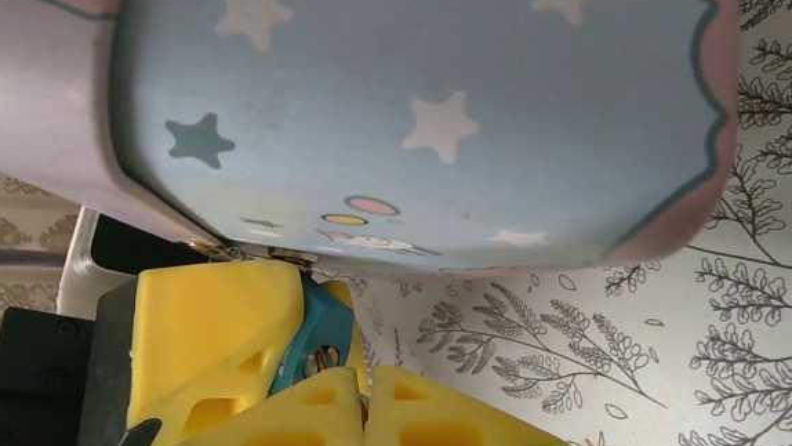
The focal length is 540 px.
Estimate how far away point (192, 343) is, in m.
0.105
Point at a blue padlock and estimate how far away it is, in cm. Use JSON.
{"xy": [318, 344], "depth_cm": 10.5}
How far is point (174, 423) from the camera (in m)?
0.099
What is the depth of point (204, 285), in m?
0.112
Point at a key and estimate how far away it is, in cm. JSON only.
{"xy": [362, 406], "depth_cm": 7.6}
